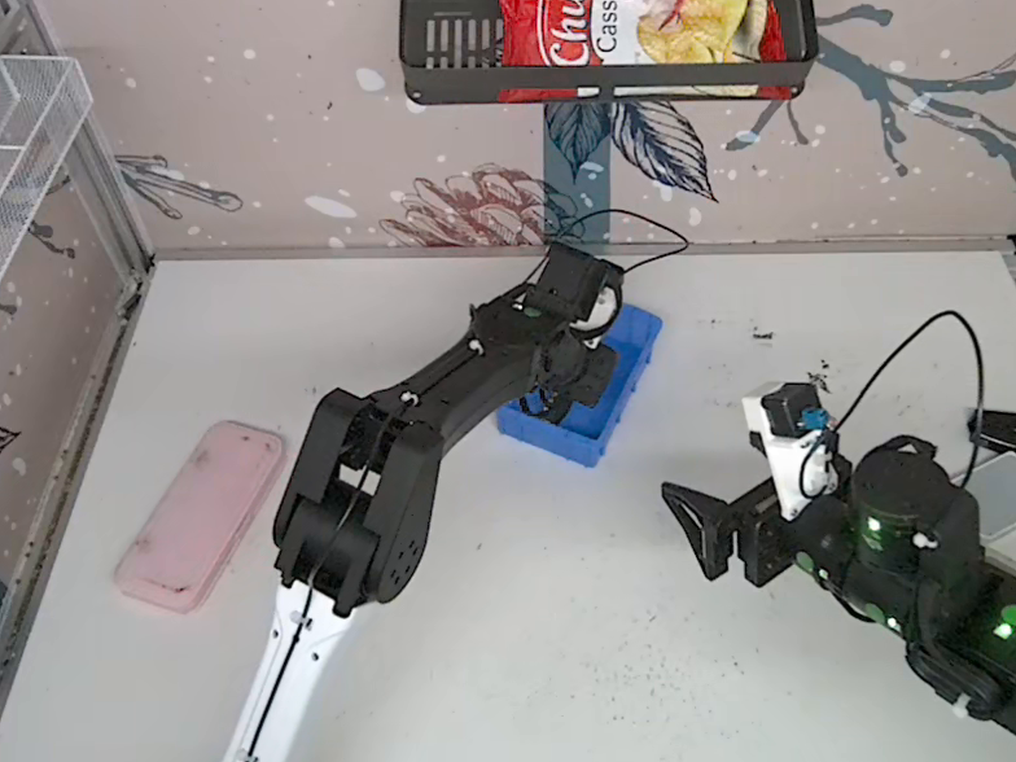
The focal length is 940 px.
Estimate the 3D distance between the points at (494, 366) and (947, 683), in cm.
38.1
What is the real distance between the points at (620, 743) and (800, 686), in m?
0.17
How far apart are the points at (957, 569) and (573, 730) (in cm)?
43.4
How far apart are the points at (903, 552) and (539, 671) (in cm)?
43.0
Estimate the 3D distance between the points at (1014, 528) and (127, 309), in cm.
108.9
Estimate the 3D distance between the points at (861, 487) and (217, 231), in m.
0.94
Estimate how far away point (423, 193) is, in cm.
121.4
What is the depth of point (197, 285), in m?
1.23
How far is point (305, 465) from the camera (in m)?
0.65
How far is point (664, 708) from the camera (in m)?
0.86
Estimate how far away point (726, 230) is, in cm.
125.2
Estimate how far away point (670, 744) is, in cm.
84.5
